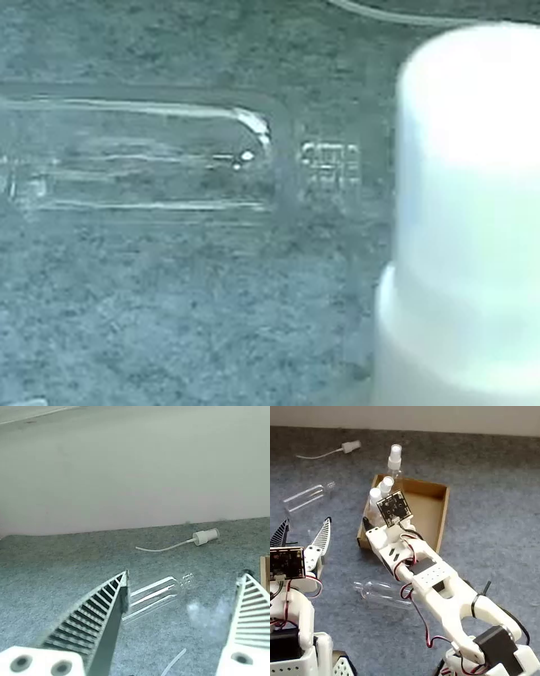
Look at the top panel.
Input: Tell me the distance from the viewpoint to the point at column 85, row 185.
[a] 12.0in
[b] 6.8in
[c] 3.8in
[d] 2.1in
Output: [a]
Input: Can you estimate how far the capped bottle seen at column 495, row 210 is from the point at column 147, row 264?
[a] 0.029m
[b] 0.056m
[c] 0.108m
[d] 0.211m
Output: [d]
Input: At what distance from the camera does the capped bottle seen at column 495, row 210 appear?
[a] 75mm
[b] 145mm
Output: [a]
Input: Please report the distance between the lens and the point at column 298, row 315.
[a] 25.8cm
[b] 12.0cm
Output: [a]
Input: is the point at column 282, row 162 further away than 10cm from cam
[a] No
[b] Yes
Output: [b]
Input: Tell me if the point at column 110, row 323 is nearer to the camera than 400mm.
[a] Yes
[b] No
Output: [a]
